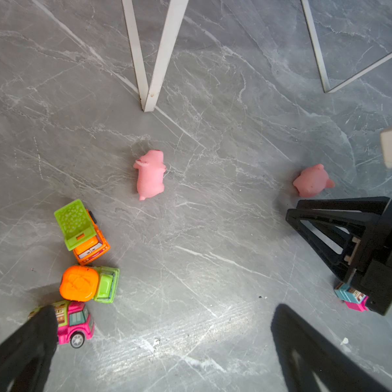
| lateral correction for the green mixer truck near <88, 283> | 6 centimeters left. |
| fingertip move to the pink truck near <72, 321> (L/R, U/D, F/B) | 8 centimeters left, 9 centimeters down, 6 centimeters forward. |
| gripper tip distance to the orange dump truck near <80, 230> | 12 centimeters. |
